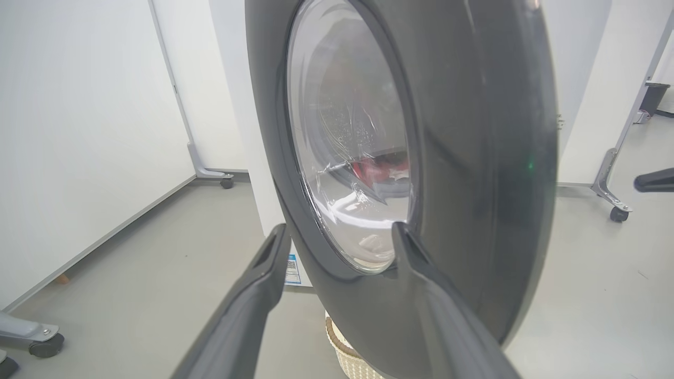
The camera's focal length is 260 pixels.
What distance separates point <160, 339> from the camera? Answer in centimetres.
58 centimetres.
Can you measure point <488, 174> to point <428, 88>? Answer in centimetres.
I'd say 4 centimetres.
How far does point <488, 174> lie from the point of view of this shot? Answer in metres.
0.10 metres.
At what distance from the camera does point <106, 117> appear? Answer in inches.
Roughly 32 inches.
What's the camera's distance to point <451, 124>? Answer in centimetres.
10 centimetres.
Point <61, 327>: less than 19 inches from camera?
Nope
